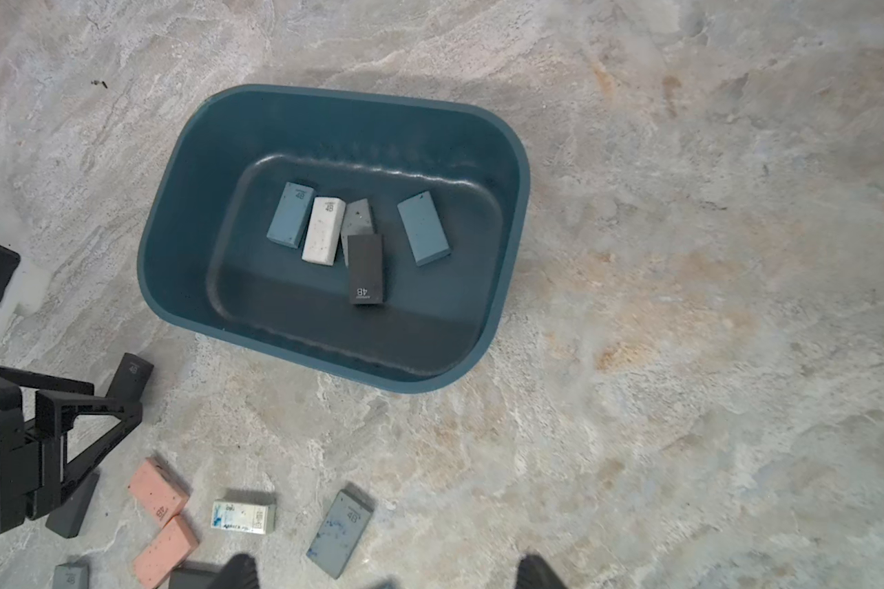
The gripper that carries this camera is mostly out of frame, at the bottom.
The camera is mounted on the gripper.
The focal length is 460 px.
which way to nudge the arm for the dark eraser at (366, 243), left or right
Left!

Which way to the light-blue eraser at (297, 195) from the tool tip, left or right?
I'm going with left.

Tell me which way, left or right, the TCP should go for the grey-blue eraser at (416, 209).
Easy: right.

Estimate the vertical offset, in the end effector's frame, from the end-effector axis to the grey-blue eraser at (416, 209). Report lengths in millimetres.
Offset is 6 millimetres up.

What's the along-axis gap between the gripper tips and the light-blue eraser at (297, 195), in millimetres?
Approximately 292 millimetres.

How far away along the pointing direction is the grey-blue eraser at (416, 209) from the gripper fingertips, in millimetres?
Close to 261 millimetres.

Give the vertical distance between the gripper's pointing direction and the light-blue eraser at (297, 195) in the hand-mounted camera view. Report lengths in millimetres.
Just 8 millimetres up.

